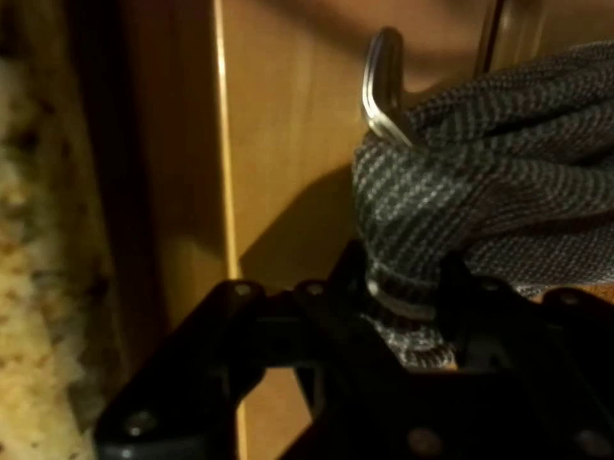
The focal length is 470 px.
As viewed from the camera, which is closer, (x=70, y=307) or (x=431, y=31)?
(x=70, y=307)

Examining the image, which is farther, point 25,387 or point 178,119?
point 178,119

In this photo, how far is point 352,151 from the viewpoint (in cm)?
14.5

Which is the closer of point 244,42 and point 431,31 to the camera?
point 244,42

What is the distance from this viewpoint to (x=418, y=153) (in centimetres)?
13.3

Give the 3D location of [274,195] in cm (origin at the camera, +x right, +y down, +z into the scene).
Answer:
(-0.9, -1.0, 13.3)

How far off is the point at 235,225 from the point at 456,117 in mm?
76

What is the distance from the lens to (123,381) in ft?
0.350

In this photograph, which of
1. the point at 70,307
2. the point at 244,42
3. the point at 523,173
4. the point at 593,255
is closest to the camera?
the point at 70,307

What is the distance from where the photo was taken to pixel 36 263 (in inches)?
3.11

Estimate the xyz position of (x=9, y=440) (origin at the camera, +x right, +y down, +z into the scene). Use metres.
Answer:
(-0.058, 0.041, 0.092)

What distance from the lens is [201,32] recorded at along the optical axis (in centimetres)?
10.3

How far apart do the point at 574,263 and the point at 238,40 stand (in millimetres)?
135

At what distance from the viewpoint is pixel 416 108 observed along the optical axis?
0.493 feet

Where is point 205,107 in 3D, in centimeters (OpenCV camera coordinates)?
(-2.4, -2.9, 11.1)

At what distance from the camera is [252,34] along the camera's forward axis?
10.9 cm

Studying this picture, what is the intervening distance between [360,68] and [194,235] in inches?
2.61

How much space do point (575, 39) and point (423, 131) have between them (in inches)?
5.80

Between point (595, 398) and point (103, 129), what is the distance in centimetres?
10.7

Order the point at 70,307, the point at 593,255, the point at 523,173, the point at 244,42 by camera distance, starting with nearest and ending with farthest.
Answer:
1. the point at 70,307
2. the point at 244,42
3. the point at 523,173
4. the point at 593,255

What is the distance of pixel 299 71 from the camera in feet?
0.398

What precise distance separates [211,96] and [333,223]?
0.198 ft

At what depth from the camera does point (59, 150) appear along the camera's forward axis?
7.7cm
